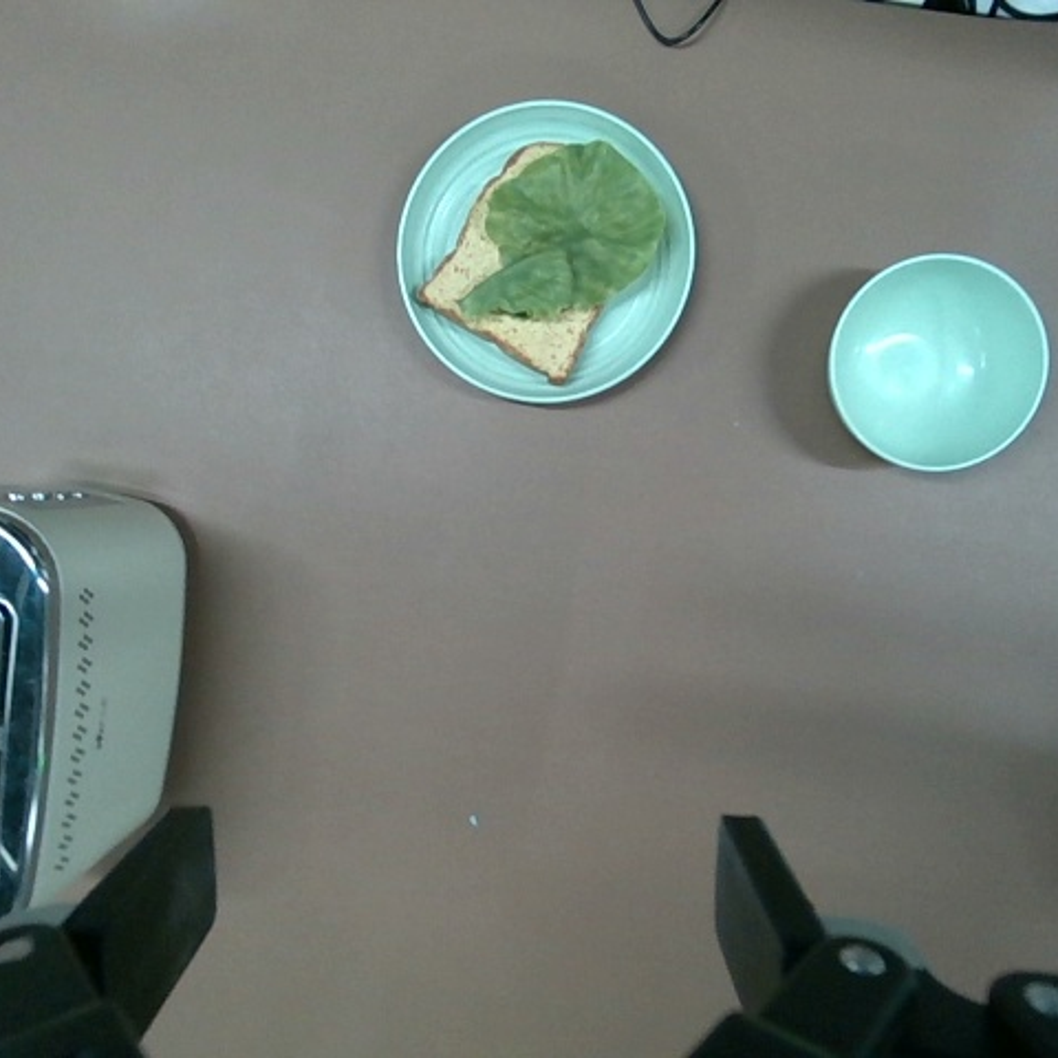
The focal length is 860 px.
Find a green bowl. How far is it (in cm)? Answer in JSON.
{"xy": [935, 364], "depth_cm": 56.7}
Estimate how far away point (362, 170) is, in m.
0.59
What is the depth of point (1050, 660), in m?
0.59
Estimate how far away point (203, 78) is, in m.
0.59
